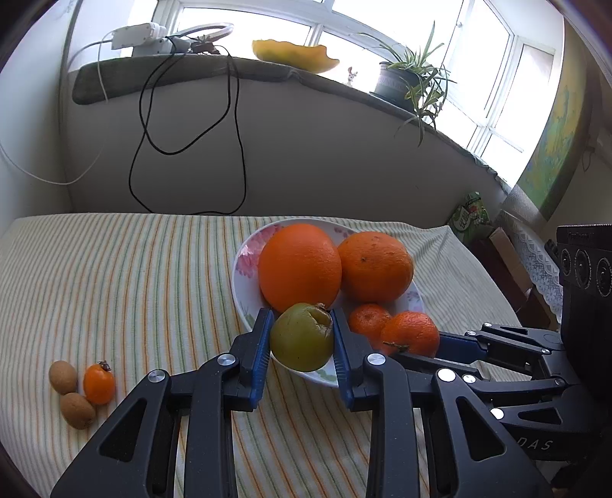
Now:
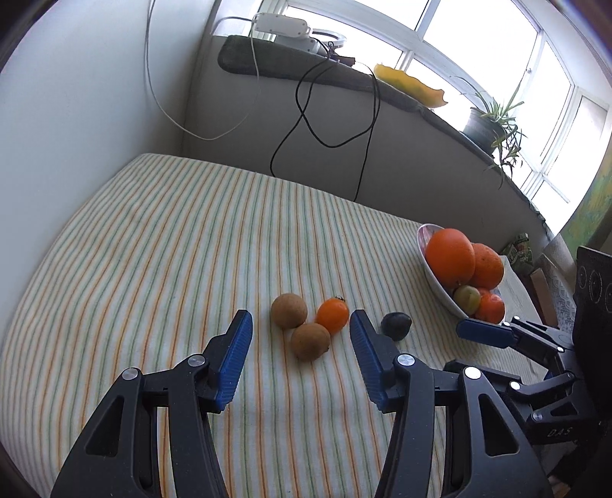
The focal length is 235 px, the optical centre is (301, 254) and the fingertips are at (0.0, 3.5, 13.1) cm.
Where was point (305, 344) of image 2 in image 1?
[70, 413]
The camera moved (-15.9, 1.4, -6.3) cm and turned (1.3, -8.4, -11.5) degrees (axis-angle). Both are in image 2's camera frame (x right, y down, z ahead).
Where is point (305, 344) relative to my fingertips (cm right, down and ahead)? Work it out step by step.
Same point in image 1: (70, 413)
Lens distortion: too large to triangulate
Depth by eye ≈ 14.5 cm
Right of the camera ≈ 0.3 cm
Down from the camera ≈ 5.8 cm
From the fingertips = (right, down, depth) - fingertips = (0.3, 5.8, 14.5) - (0.0, 3.5, 13.1) = (0.3, 2.3, 1.4) cm
Is that point where the fingertips would close? no
